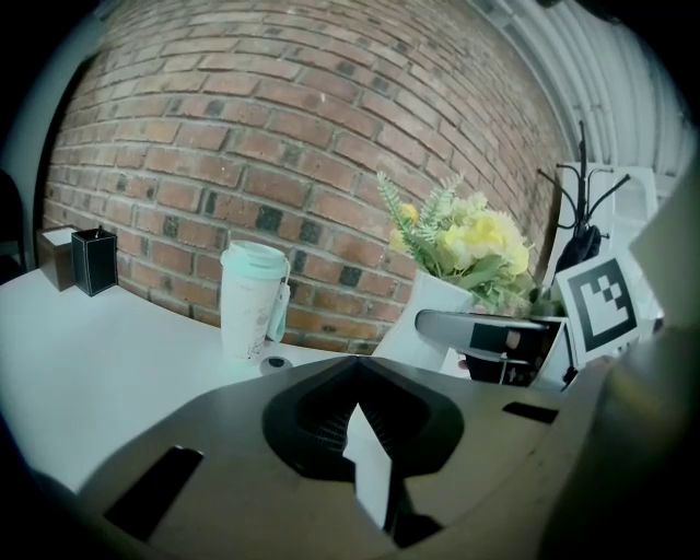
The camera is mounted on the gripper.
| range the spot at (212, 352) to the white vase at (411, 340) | 30 centimeters. |
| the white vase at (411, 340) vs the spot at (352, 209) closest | The white vase at (411, 340). |
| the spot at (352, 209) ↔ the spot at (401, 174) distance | 13 centimeters. |
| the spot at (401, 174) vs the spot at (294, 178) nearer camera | The spot at (294, 178). |
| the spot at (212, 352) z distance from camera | 21 centimeters. |
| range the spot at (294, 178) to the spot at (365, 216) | 14 centimeters. |
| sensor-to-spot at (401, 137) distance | 26 centimeters. |
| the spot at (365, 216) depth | 30 centimeters. |
